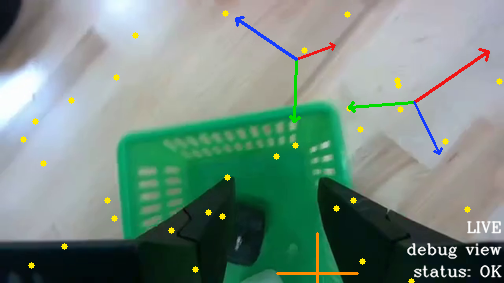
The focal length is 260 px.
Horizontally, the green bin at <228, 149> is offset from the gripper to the left.
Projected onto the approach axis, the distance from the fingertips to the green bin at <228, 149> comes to 6 centimetres.
